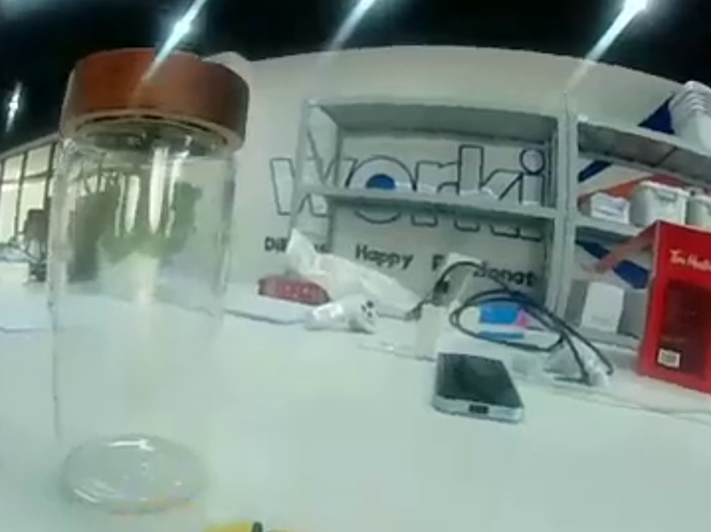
1. How far from the camera would you say the spot at column 349, row 80 is? Roughly is fine.
about 3.1 metres
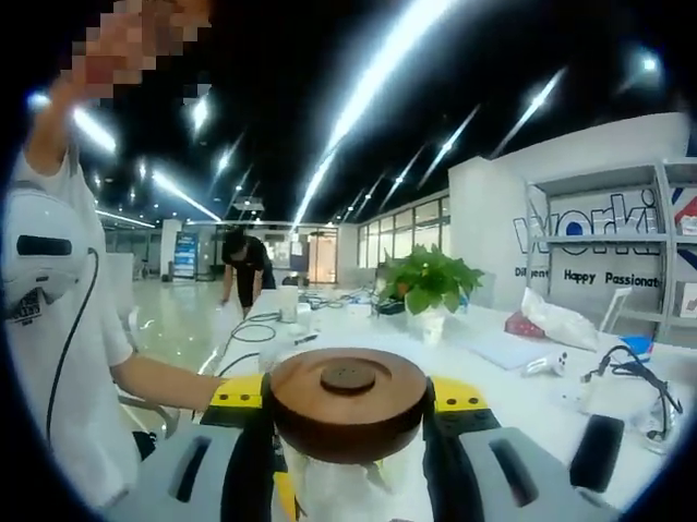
2. How far from the camera would you say the spot at column 341, row 219 is? Roughly is fine.
about 5.9 metres
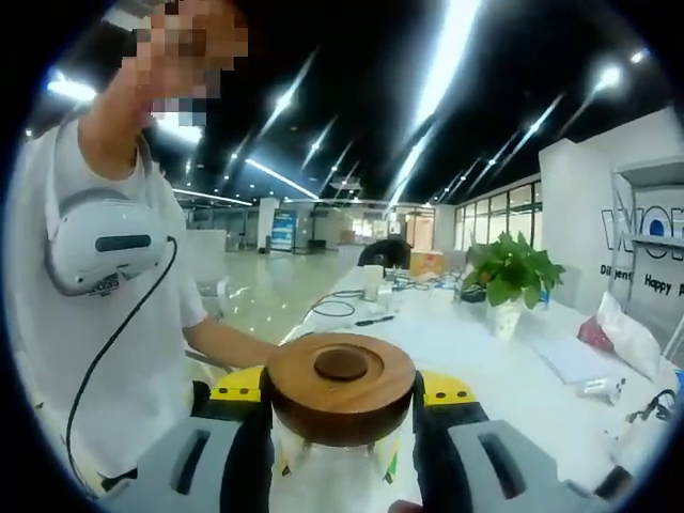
3. How far from the camera would you say the spot at column 414, row 110 is? Roughly is fine.
about 2.5 metres
